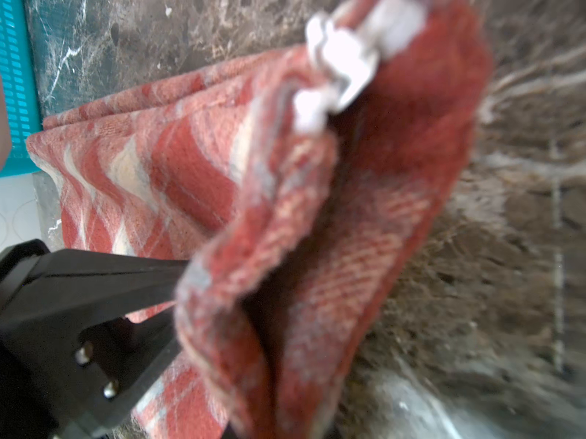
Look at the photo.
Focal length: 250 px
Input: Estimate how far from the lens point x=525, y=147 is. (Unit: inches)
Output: 2.7 inches
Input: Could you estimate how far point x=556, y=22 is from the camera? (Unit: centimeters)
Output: 6.3 centimeters
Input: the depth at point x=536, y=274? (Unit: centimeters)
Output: 7.1 centimeters
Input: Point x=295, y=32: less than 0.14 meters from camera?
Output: yes
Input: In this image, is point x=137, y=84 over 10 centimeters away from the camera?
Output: yes
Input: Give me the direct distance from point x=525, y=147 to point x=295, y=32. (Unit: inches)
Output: 3.6 inches
